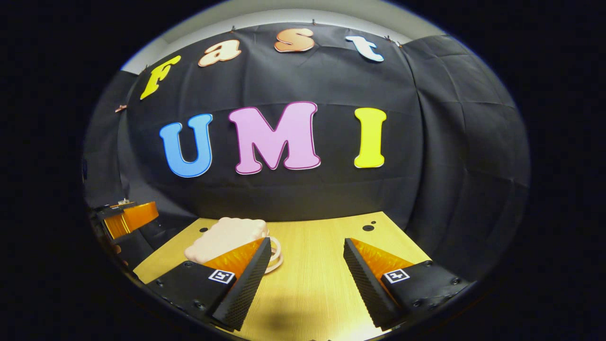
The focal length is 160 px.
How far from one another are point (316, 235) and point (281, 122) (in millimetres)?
567

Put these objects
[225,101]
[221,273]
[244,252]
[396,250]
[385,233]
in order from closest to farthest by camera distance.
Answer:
[221,273]
[244,252]
[396,250]
[225,101]
[385,233]

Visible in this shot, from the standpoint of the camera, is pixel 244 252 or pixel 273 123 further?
pixel 273 123

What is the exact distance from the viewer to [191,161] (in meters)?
0.56

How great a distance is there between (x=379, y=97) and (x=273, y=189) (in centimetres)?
71.4

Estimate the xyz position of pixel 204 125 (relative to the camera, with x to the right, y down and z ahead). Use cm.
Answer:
(-42.5, -24.3, 52.0)

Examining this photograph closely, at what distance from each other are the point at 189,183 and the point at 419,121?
4.220ft

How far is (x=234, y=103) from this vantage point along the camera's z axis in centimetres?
51.7

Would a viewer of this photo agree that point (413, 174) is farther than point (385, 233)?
Yes

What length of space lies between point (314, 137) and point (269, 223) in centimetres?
55.3

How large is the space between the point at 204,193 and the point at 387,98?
1.06 meters

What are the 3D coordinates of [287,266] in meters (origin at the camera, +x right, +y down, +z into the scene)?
(-0.057, 0.367, 0.449)

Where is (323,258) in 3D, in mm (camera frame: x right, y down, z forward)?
(74, 348, 479)

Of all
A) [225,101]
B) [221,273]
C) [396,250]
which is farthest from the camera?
[225,101]

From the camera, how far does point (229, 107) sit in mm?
520

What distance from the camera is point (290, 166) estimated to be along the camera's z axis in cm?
62.8

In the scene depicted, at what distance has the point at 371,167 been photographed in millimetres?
671

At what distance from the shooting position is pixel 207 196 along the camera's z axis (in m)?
0.66

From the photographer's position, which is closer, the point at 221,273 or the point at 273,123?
the point at 221,273

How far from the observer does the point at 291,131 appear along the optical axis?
580 mm

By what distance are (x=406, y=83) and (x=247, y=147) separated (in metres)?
0.94

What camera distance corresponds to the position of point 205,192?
64.4 centimetres

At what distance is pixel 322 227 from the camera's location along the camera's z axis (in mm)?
702
